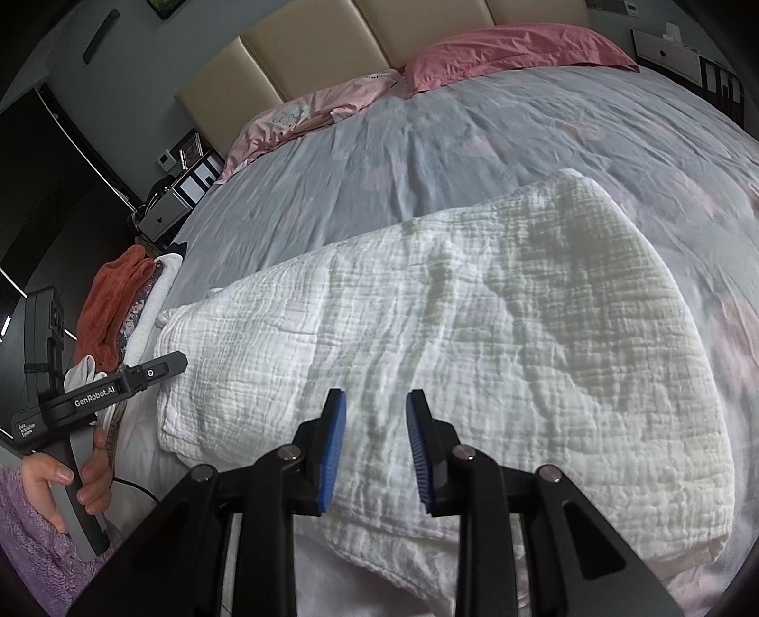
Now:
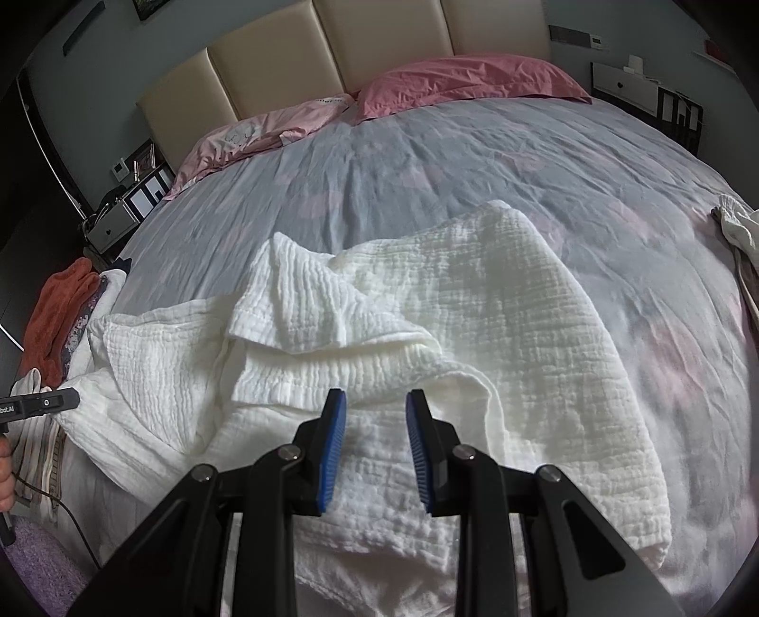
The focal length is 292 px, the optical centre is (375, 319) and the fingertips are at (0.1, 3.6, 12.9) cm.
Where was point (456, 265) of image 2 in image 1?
[536, 233]
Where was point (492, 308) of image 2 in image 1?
[577, 278]
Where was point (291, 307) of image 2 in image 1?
[359, 279]
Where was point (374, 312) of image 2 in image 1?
[456, 282]
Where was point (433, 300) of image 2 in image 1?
[516, 269]
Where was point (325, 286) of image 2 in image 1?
[400, 255]
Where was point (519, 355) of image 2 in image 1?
[607, 326]
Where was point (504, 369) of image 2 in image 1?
[594, 340]
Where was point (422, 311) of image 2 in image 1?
[506, 281]
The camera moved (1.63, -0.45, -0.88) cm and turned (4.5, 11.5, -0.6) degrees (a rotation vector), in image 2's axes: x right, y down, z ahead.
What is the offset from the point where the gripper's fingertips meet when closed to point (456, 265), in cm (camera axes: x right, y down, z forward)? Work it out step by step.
In image 1: (536, 233)
Lens distortion: too large to triangulate
Depth ≈ 21.1 cm
Right of the camera ≈ 6.0 cm
Down from the camera ≈ -4.1 cm
From the fingertips = (right, down, depth) - fingertips = (6.0, -4.1, 21.1) - (0.1, 3.6, 12.9) = (5.9, -7.7, 8.2) cm
Would the fingertips close on that exact spot? no
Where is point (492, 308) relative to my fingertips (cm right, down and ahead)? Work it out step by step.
In image 1: (577, 278)
Lens distortion: too large to triangulate
Depth ≈ 17.4 cm
Right of the camera ≈ 7.3 cm
Down from the camera ≈ -0.7 cm
From the fingertips = (right, down, depth) - fingertips = (7.3, -0.7, 17.4) - (0.1, 3.6, 12.9) = (7.2, -4.3, 4.5) cm
Would the fingertips close on that exact spot? no
